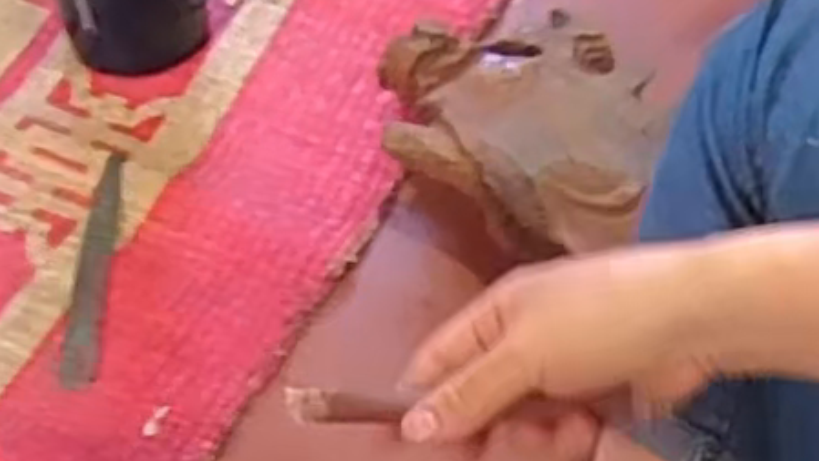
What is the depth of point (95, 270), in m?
0.72
